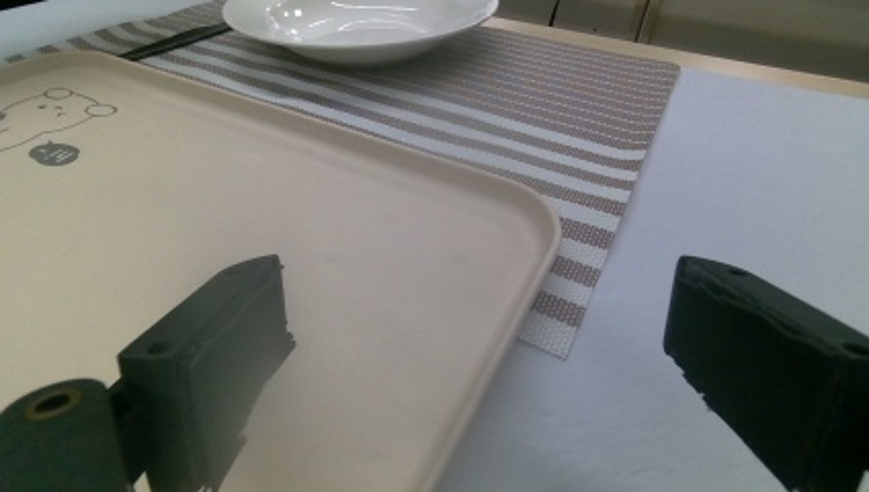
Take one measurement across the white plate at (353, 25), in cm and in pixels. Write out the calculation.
Actual span: about 15.0 cm
Edge pixels: (238, 31), (462, 31)
Span in the image = 462 - 238 = 224 px
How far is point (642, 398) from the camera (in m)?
0.148
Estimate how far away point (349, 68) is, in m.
0.327
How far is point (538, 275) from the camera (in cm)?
17.0
